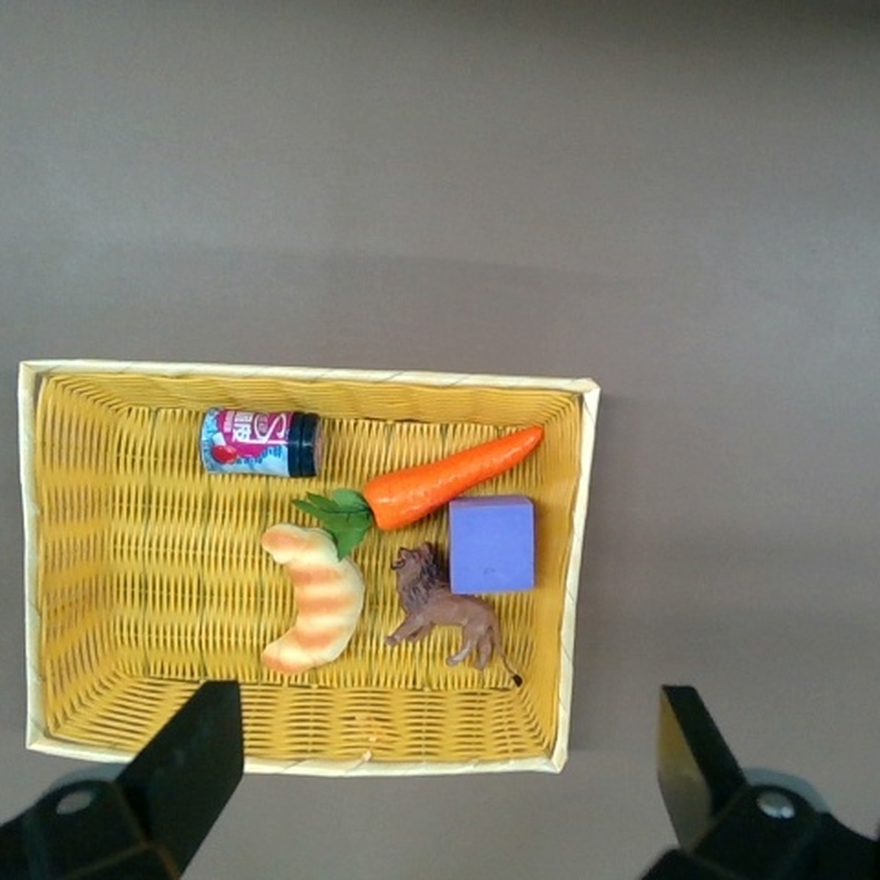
* **yellow basket (x, y):** (99, 393)
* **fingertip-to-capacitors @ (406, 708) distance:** can't see any capacitors
